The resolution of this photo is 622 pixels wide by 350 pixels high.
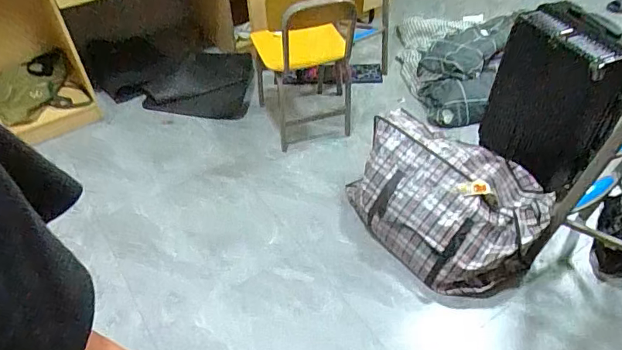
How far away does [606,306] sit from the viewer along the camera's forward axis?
59.52 inches

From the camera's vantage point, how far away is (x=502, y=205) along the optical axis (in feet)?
5.008

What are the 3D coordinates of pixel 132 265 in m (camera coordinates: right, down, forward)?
(-0.642, 0.325, 1.662)

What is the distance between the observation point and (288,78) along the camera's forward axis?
2520 millimetres

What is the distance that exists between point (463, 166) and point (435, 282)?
15.77 inches

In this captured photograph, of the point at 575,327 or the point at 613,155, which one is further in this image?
the point at 575,327

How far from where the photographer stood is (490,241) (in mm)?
1476

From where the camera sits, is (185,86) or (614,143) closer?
(614,143)

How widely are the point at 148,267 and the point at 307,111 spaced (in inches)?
40.63

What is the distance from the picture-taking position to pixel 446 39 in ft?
7.429

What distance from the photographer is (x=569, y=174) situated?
1.665 meters

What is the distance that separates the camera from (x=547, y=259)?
1612 mm

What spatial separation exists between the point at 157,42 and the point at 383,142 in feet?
5.236

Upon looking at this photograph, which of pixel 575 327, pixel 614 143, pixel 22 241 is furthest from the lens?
pixel 575 327

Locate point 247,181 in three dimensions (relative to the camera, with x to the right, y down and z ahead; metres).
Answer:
(-0.268, 0.028, 1.959)

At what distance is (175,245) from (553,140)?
1473 millimetres

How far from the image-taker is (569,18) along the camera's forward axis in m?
1.621

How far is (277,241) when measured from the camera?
5.713ft

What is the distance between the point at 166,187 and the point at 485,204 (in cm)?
125.7

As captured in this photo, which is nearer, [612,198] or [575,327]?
[575,327]

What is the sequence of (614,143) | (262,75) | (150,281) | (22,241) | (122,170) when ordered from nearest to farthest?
(22,241), (614,143), (150,281), (122,170), (262,75)

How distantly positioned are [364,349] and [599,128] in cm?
110.9

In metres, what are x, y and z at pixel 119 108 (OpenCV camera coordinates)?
(-0.942, -0.326, 2.271)
